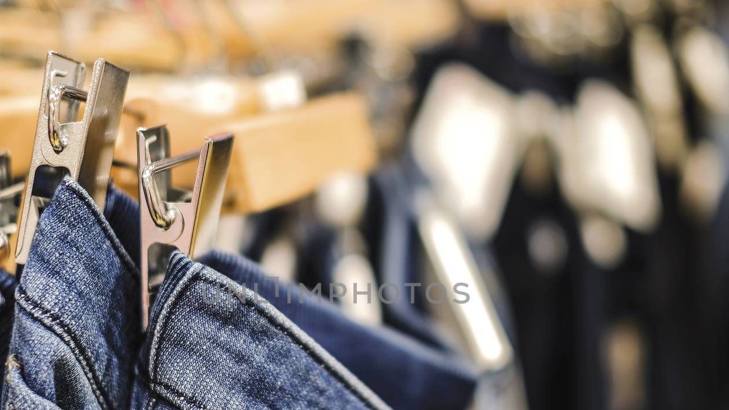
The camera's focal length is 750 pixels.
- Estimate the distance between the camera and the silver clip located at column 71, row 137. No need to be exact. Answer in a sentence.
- The distance between the lens and the silver clip located at column 71, row 137 is 20 centimeters.
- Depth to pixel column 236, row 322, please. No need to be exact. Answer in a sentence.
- The distance from the camera to pixel column 236, row 322 is 21 centimeters.
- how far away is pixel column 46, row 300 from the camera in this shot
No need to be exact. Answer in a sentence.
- Pixel column 46, row 300 has a depth from the camera of 19 centimeters.
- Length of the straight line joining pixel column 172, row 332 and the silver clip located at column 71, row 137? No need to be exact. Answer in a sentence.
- A straight line from pixel column 172, row 332 to the silver clip located at column 71, row 137 would be 6 centimeters long.
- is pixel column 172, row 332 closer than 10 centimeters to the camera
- no
